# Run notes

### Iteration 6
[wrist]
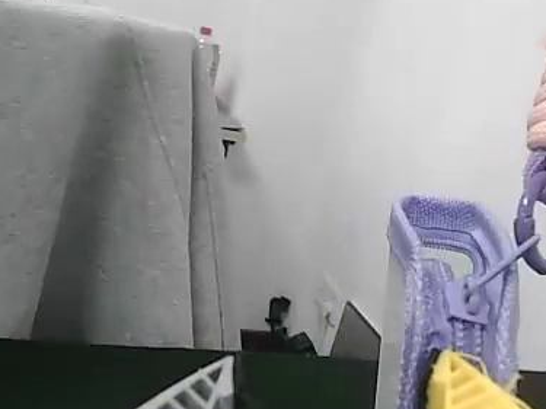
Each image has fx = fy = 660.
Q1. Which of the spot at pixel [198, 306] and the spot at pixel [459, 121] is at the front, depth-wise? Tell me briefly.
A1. It's the spot at pixel [198, 306].

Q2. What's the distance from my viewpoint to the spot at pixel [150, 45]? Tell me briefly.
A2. 53.0 centimeters, roughly.

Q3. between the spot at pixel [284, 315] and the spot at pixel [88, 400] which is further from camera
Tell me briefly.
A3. The spot at pixel [284, 315] sits farther back.

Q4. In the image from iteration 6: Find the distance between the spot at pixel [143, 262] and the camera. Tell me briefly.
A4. The spot at pixel [143, 262] sits about 56.5 centimeters away.

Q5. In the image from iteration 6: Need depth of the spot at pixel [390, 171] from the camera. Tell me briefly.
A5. Approximately 157.2 centimeters.


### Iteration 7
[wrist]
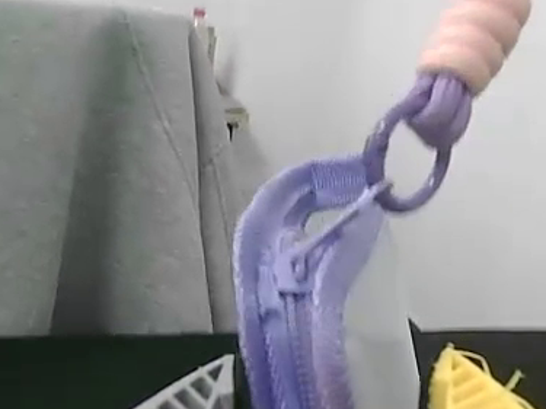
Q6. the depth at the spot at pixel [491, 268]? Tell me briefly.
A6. 121.1 centimeters.

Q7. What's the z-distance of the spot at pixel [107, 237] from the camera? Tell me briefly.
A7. Its depth is about 54.4 centimeters.

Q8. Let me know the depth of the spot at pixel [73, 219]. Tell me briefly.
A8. Roughly 52.4 centimeters.

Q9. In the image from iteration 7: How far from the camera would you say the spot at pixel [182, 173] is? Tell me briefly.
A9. About 55.8 centimeters from the camera.


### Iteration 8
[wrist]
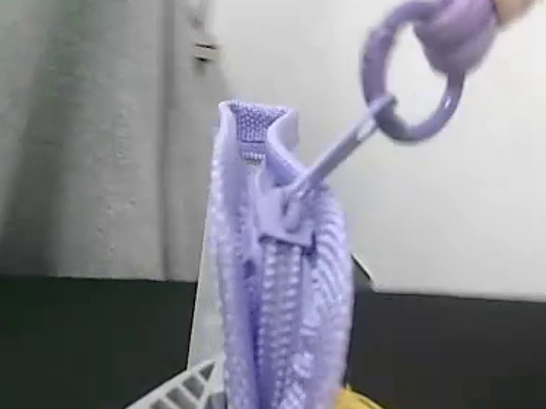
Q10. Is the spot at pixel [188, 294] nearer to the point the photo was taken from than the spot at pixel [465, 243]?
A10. Yes.

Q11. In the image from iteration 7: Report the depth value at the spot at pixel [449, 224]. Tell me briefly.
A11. 135.4 centimeters.


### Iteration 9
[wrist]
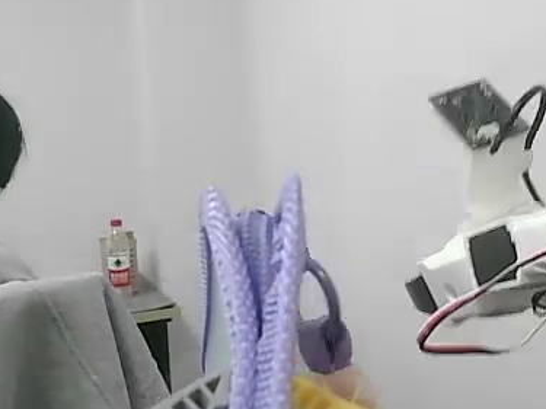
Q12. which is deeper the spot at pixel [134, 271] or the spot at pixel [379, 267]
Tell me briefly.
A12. Probably the spot at pixel [134, 271].

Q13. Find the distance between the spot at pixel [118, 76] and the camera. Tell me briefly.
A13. Looks like 210.0 centimeters.

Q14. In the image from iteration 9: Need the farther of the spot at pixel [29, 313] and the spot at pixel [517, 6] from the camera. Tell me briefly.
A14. The spot at pixel [517, 6] is farther.

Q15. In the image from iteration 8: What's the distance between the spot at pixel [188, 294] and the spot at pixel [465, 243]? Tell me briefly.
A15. The distance is about 79.8 centimeters.

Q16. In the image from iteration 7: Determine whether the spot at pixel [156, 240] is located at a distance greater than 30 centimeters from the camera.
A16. Yes.

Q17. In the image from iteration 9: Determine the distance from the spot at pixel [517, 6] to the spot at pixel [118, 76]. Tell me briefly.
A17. 138.2 centimeters or so.

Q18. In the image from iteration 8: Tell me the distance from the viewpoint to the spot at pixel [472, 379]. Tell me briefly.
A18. The camera is 46.4 centimeters from the spot at pixel [472, 379].

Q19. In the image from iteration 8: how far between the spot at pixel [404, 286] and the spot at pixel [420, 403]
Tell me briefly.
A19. Close to 92.4 centimeters.

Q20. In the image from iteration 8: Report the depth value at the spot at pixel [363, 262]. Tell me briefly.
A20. Its depth is about 149.4 centimeters.

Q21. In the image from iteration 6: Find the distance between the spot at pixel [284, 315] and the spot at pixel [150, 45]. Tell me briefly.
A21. Around 165.3 centimeters, point to point.

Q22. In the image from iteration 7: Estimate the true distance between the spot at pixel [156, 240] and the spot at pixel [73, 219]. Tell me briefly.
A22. Estimated: 7.3 centimeters.

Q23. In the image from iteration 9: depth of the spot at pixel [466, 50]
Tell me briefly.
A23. Around 114.6 centimeters.

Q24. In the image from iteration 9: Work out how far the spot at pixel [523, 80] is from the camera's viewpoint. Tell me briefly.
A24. About 103.1 centimeters from the camera.

